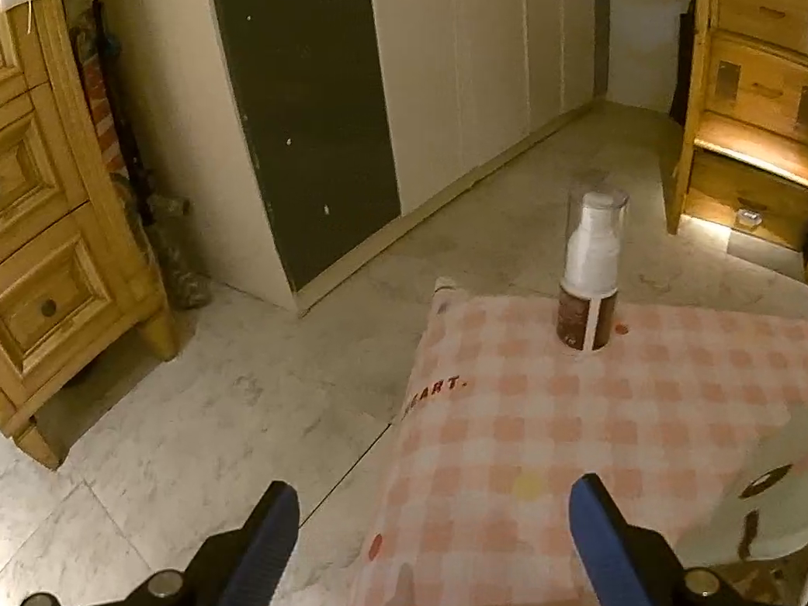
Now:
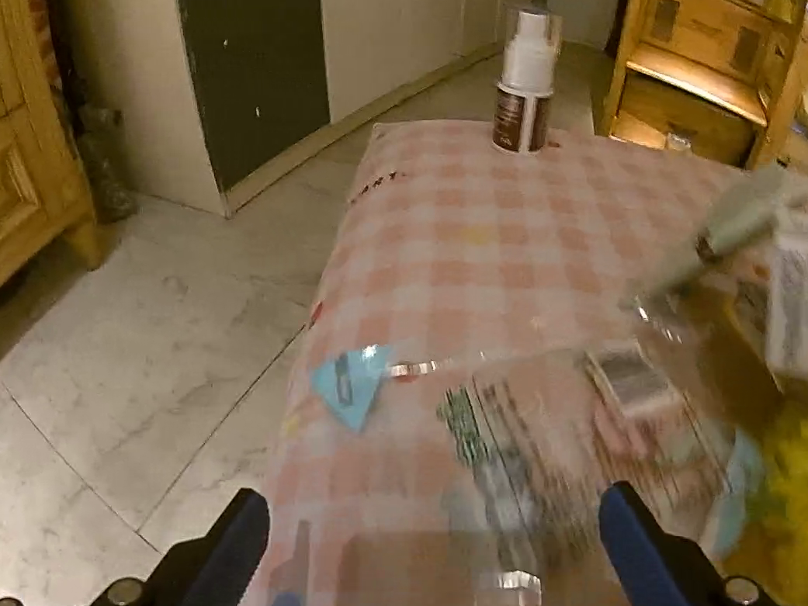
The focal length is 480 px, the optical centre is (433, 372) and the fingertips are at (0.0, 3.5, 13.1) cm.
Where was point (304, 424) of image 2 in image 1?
out of view
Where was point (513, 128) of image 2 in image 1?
[578, 328]
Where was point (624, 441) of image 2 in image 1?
out of view
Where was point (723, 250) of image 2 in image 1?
[763, 559]
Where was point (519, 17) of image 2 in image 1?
[582, 211]
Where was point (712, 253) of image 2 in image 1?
[751, 558]
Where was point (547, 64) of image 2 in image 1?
[610, 261]
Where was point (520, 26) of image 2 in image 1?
[583, 221]
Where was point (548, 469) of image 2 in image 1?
out of view
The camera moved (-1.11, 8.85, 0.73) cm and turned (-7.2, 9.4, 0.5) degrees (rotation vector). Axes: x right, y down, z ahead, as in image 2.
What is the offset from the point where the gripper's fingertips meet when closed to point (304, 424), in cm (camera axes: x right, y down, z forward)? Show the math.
Match in image 1: out of view, so can't triangulate
Depth by eye ≈ 16.7 cm
Right of the camera = (x − centre x) × depth ÷ focal length = (304 − 433) × 16.7 ÷ 480 = -4.5 cm
Down from the camera = (y − centre y) × depth ÷ focal length = (424 − 372) × 16.7 ÷ 480 = 1.8 cm
Offset = (right, down, depth) − fingertips = (-4.5, 1.8, 16.7) − (0.0, 3.5, 13.1) = (-4.5, -1.7, 3.6) cm
Between the fingers? no
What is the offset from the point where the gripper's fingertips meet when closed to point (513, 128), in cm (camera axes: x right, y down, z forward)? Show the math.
Match in image 1: (578, 328)
Lens distortion: too large to triangulate
Depth by eye ≈ 25.9 cm
Right of the camera ≈ 4.8 cm
Down from the camera ≈ -14.7 cm
Offset = (right, down, depth) − fingertips = (4.8, -14.7, 25.9) − (0.0, 3.5, 13.1) = (4.8, -18.2, 12.8) cm
Between the fingers? no
